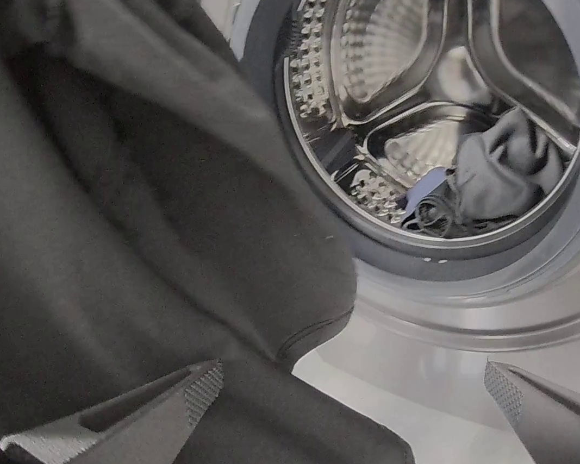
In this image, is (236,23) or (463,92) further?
(463,92)

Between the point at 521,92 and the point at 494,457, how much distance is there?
0.541 metres

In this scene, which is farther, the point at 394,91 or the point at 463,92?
the point at 394,91

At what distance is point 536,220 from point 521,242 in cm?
2.3

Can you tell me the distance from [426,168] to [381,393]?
43.5 cm

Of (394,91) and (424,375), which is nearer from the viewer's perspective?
(424,375)

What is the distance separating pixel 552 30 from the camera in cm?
22.0

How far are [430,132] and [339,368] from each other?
49.7 cm

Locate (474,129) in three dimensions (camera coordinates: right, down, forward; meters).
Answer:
(0.287, -0.164, 0.368)

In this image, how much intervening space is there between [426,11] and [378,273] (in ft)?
1.262

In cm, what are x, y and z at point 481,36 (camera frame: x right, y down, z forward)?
(24.7, -26.9, 27.4)

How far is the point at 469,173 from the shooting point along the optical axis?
0.896 feet

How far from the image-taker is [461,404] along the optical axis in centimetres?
32.1

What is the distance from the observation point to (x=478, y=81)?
31.7 cm

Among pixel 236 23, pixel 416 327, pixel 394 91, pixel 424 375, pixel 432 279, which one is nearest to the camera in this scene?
pixel 236 23

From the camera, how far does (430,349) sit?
0.290m

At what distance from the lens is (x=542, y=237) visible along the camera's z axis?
150 mm

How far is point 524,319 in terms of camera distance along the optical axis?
0.181 meters

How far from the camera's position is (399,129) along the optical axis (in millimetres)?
474

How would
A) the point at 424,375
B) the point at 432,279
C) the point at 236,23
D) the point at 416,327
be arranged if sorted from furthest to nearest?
the point at 424,375, the point at 416,327, the point at 432,279, the point at 236,23

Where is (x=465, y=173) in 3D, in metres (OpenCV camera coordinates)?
(0.198, -0.067, 0.279)

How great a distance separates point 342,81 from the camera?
492 mm

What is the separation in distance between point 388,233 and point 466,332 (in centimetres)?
14.7
